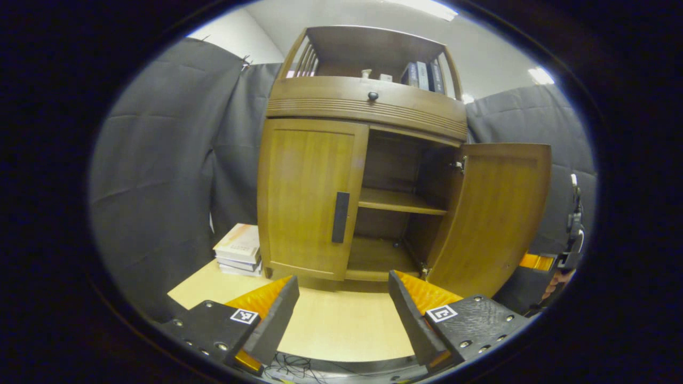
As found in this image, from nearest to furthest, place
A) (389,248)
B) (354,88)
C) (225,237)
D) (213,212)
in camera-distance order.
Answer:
(354,88) < (225,237) < (389,248) < (213,212)

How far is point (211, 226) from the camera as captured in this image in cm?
26.5

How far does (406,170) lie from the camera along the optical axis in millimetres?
231

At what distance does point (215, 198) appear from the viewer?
0.880 feet

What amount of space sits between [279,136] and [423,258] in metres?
0.199

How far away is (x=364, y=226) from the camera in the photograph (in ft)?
0.823

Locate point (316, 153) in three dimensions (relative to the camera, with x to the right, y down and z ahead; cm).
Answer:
(-1.9, -3.5, 12.3)

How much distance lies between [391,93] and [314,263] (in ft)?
0.596

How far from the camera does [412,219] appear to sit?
0.753 feet

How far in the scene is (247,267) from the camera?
0.151m

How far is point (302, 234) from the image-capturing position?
0.139 meters

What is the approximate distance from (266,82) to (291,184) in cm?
29.5

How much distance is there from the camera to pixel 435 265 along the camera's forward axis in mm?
134

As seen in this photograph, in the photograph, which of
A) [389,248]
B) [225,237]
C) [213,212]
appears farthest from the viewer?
[213,212]

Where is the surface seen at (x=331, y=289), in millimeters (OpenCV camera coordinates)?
(-12, 121, 164)

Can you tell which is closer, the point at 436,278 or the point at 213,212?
the point at 436,278

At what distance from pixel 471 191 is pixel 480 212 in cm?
2.1

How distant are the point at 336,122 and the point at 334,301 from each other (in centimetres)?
18.9

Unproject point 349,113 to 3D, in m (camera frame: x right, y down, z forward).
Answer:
(0.006, -0.069, 0.114)

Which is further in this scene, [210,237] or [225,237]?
[210,237]

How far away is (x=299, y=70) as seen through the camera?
0.139 m

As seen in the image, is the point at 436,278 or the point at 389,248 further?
the point at 389,248

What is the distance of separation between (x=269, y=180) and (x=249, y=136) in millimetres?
200
